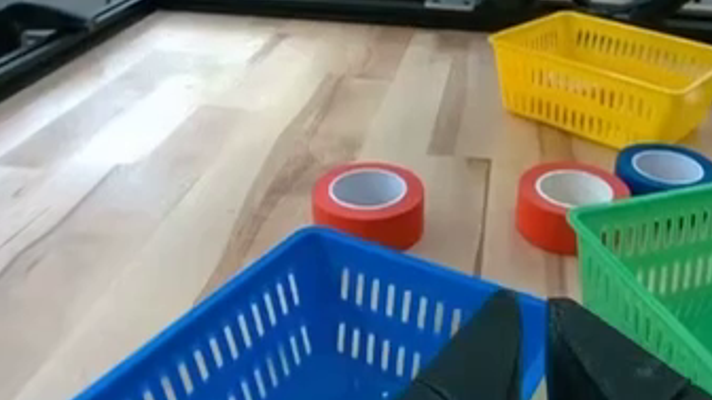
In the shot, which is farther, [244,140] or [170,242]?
[244,140]

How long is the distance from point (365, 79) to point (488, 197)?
22.1cm

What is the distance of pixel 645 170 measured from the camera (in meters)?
0.41

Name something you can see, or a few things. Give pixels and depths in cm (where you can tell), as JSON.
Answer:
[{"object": "baskets", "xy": [613, 73]}, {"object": "tape rolls", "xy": [369, 200], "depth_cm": 39.2}]

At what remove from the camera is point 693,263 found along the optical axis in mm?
320

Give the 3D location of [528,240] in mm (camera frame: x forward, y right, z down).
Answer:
(382, 99, 23)

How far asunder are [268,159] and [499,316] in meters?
0.39

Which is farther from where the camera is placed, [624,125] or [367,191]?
[624,125]

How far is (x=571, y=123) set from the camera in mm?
498

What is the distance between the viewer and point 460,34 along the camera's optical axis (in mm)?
719

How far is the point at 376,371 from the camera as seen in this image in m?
0.29

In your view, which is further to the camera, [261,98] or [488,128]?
[261,98]

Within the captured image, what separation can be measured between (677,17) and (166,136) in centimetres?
54.5

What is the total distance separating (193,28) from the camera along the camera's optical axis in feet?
2.41

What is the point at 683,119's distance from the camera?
46.4 cm

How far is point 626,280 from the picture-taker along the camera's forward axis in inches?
9.99

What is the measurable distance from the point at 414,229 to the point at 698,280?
0.15 meters

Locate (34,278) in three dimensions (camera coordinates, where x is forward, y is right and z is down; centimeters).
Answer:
(37.0, -15.7, 3.9)
